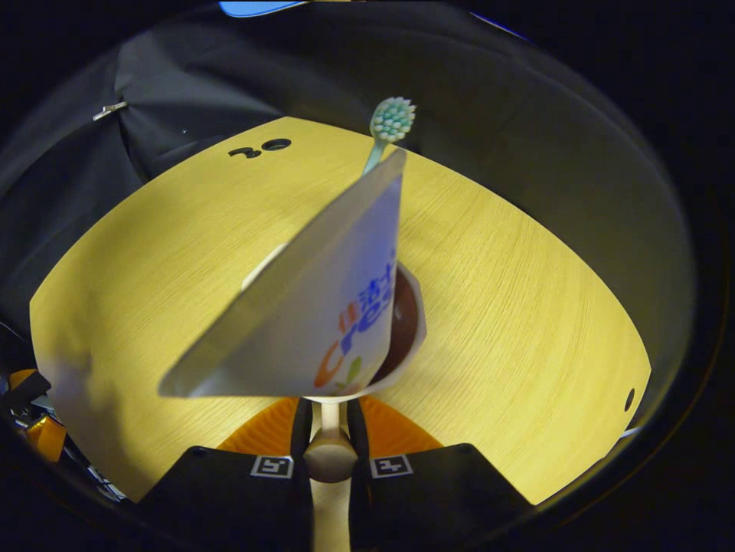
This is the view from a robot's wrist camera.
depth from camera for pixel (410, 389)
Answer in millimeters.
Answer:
It's 173 mm away.
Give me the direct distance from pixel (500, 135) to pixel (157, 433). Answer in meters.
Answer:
It comes to 0.523 m.
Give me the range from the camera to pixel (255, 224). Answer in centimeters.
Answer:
It's 26.0 cm away.
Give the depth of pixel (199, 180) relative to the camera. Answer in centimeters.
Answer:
The depth is 31.6 cm.
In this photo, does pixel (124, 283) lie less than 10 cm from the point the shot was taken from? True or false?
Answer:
False
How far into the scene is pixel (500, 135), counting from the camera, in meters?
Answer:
I'd estimate 0.228 m.
